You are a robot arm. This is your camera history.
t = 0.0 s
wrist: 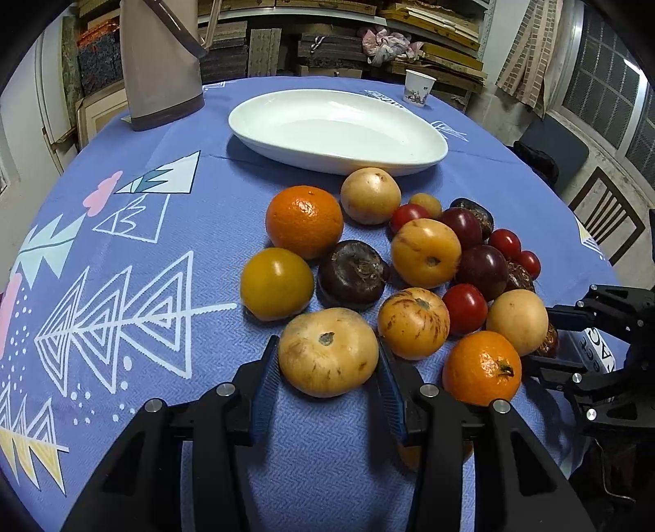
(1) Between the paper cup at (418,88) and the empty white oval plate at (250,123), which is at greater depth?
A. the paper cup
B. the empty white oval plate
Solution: A
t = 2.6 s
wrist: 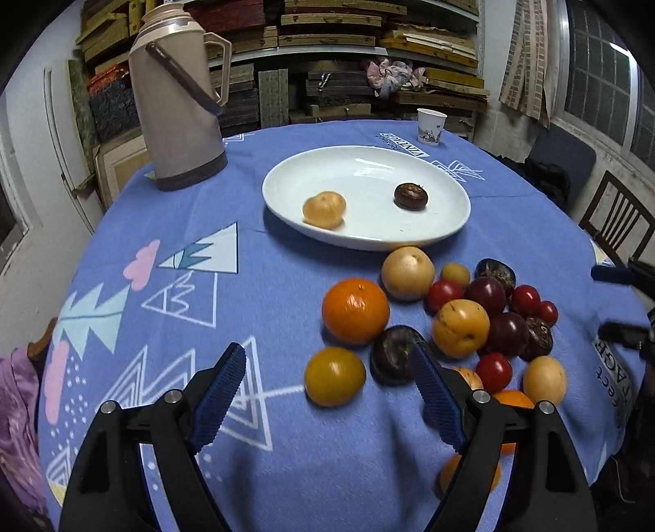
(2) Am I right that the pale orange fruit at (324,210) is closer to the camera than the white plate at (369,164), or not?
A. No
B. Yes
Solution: B
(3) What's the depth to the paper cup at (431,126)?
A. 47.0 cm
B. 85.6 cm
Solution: A
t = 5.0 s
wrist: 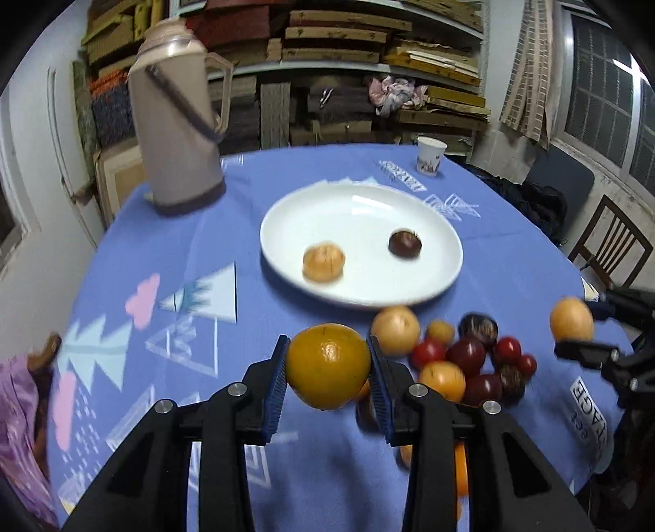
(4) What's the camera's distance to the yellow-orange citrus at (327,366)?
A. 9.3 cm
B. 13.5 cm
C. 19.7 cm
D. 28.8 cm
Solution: A
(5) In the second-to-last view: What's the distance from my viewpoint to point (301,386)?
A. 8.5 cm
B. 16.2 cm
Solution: B
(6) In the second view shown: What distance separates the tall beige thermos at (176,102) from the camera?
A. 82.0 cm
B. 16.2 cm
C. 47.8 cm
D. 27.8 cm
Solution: D
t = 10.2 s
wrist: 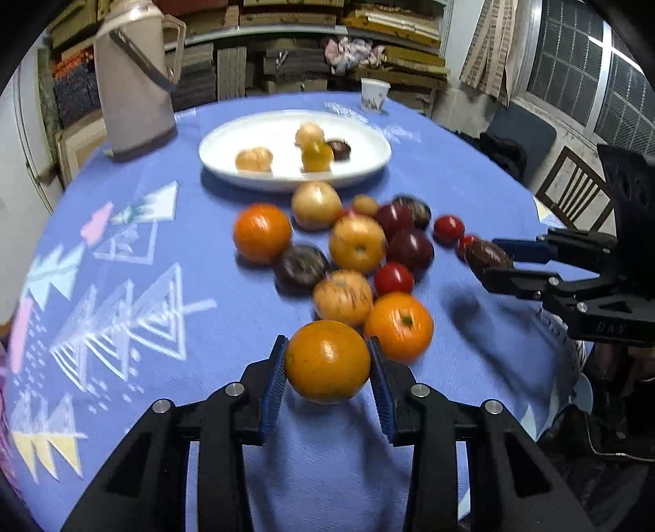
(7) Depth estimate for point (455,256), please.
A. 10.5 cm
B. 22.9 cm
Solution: B
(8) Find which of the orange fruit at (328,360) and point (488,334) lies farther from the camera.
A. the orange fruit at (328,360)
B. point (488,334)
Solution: B
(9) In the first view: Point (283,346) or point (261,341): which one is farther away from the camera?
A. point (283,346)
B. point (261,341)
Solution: B
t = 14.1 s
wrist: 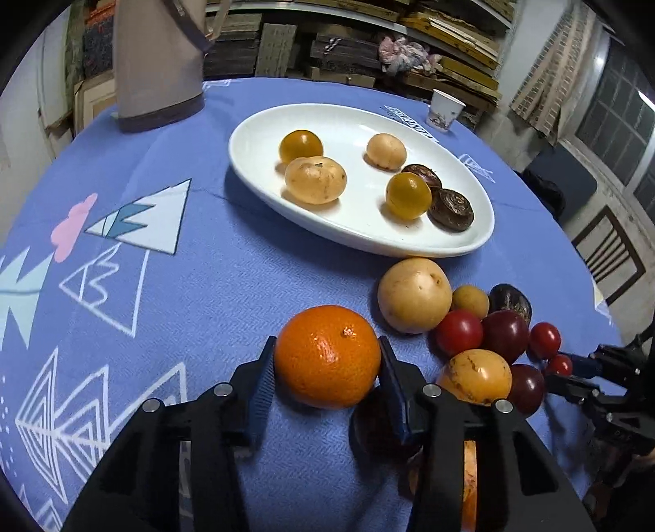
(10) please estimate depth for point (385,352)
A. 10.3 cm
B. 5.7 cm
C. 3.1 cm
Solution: A
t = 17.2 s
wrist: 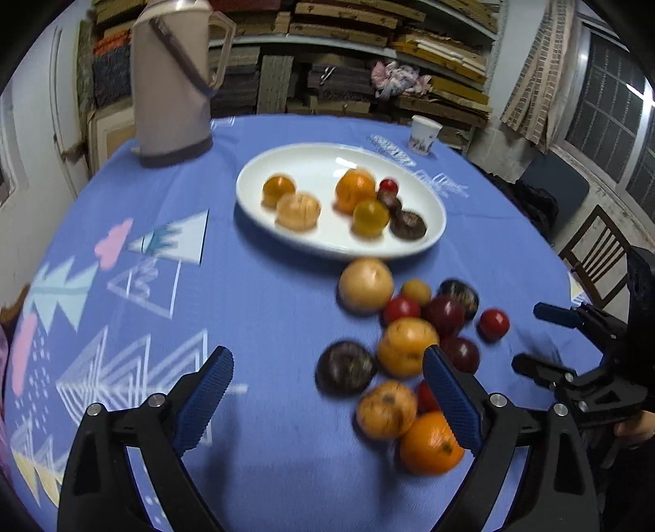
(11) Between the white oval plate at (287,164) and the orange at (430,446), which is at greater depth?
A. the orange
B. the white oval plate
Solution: B
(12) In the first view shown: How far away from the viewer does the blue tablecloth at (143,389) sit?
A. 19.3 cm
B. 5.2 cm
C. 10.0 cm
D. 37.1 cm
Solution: C
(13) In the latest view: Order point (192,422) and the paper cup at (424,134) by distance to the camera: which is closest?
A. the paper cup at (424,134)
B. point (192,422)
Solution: B
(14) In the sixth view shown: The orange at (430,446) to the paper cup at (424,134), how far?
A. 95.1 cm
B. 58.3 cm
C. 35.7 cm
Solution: B
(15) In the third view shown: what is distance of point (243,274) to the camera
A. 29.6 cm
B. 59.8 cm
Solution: A
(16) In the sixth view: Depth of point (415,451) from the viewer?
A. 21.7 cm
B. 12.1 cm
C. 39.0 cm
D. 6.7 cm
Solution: B
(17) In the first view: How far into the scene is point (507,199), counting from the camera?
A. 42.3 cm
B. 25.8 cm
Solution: B
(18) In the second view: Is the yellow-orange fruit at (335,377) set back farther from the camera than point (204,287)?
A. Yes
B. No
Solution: B
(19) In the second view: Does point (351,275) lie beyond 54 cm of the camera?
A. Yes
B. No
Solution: B
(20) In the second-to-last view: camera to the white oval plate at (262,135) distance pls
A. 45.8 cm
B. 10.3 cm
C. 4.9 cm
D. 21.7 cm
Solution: D
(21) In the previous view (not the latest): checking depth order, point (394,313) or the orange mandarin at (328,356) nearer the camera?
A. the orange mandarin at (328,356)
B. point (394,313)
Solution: A
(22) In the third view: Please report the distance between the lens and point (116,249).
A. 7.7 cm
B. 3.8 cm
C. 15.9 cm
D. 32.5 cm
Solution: D
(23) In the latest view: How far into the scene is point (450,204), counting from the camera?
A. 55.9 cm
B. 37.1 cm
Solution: B
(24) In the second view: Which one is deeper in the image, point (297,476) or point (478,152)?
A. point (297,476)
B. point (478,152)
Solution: B
